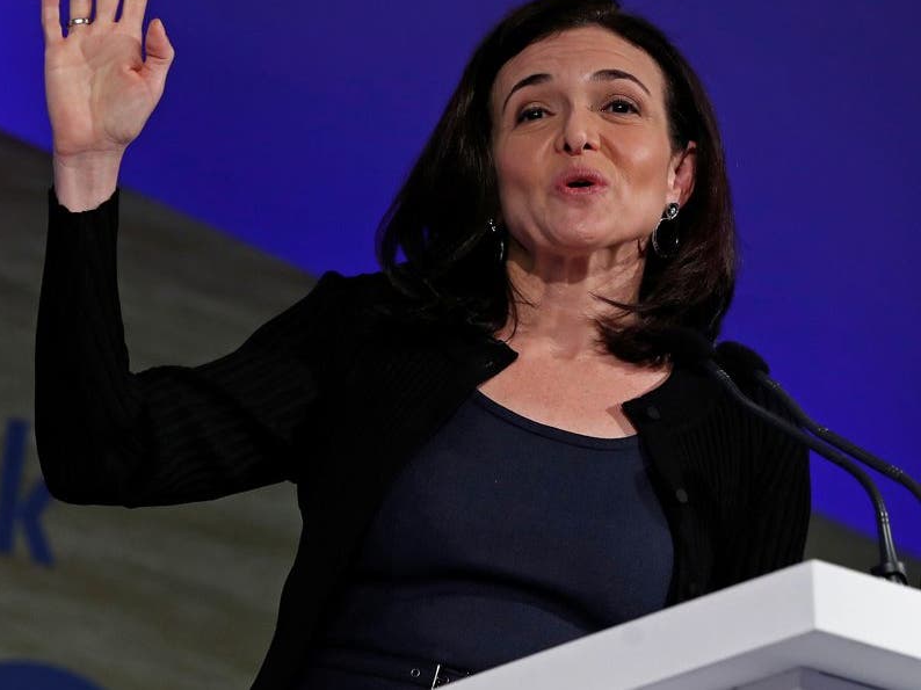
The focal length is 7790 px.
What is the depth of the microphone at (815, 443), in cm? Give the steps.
Opposite edges: (686, 330), (908, 585)
Physical size across the line of sight ≈ 24.4 cm
Size in pixels = sqrt((908 - 686)^2 + (585 - 330)^2) = 338 px
Depth = focal length * physical size / size in pixels = 7790 * 24.4 / 338 = 562.4 cm
